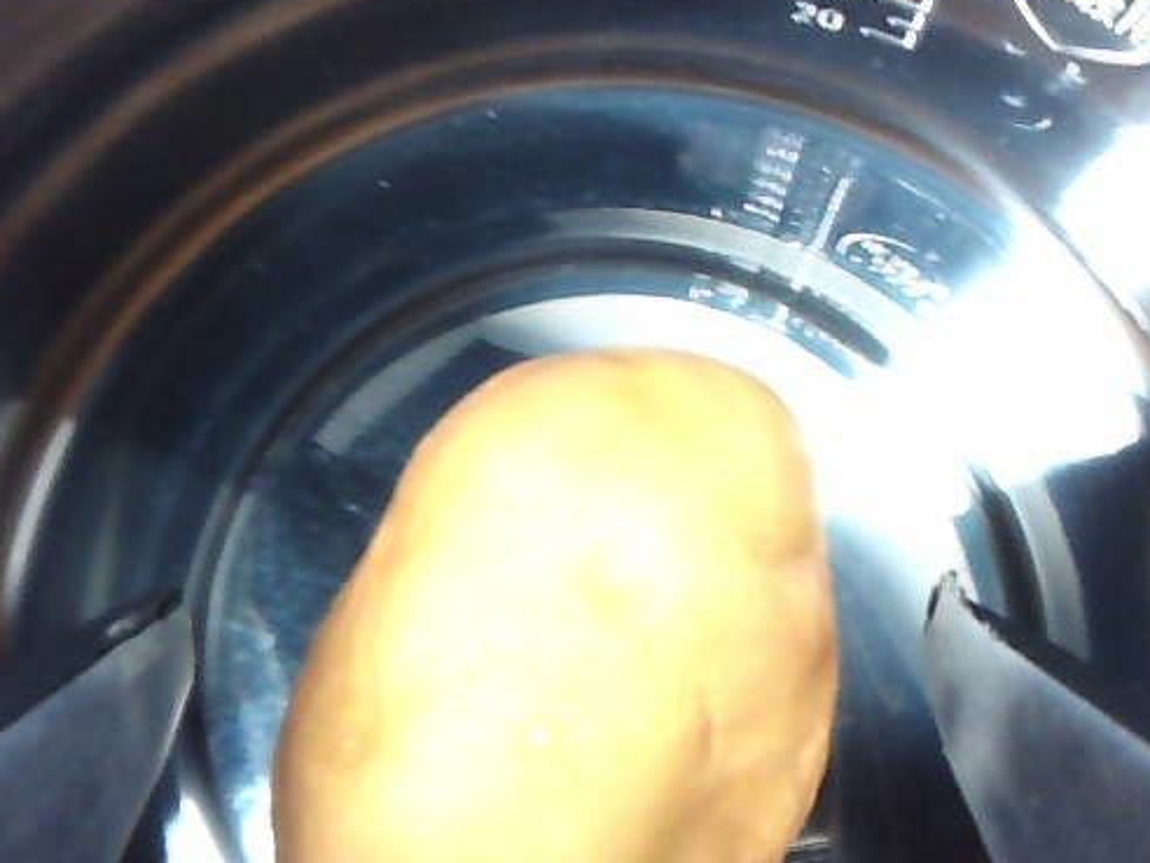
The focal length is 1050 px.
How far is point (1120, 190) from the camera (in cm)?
12.8
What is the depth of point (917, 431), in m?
0.168
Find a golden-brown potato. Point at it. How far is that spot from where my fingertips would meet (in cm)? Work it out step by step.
Where the fingertips would meet: at (560, 613), depth ~ 13.4 cm
Golden-brown potato: at (566, 646), depth ~ 10.0 cm
Forward = object depth - fingertip depth = 10.0 - 13.4 = -3.4 cm
Right of the fingertips ~ 0.1 cm
Down from the fingertips ~ -0.4 cm
Total distance = sqrt(forward**2 + right**2 + down**2) = sqrt((-3.4)**2 + 0.1**2 + (-0.4)**2) = 3.4 cm
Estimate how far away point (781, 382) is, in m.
0.174
